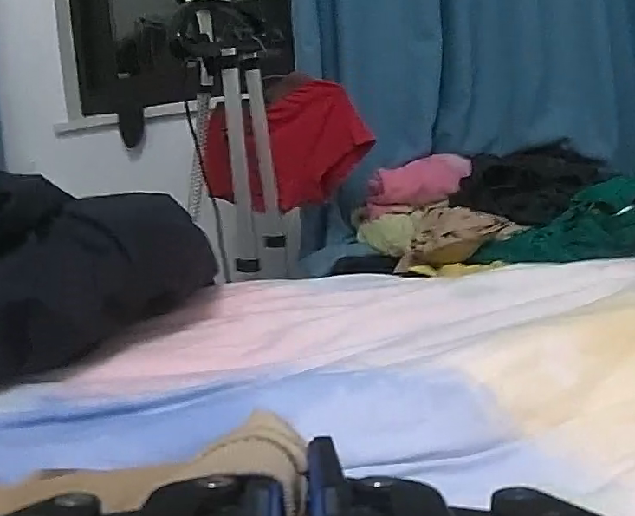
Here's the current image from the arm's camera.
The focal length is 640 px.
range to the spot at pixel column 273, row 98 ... 144 cm
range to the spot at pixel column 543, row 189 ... 145 cm
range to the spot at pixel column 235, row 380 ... 54 cm
